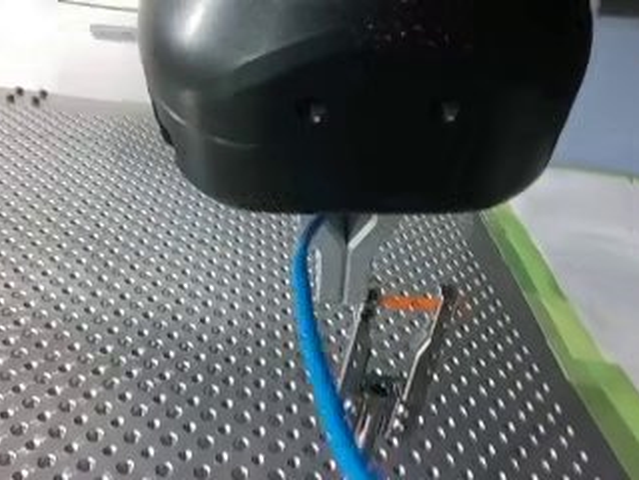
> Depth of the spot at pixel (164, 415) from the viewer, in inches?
13.7
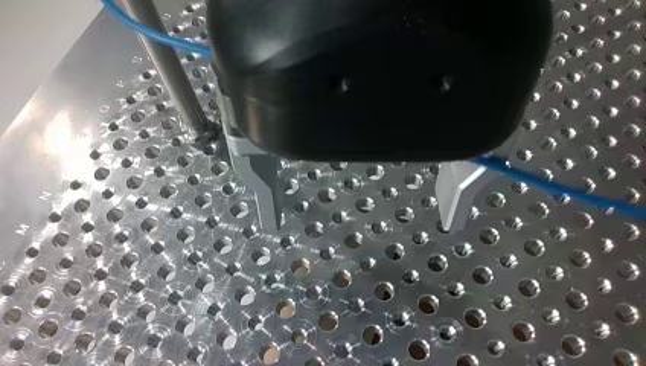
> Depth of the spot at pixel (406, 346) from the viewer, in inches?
7.7
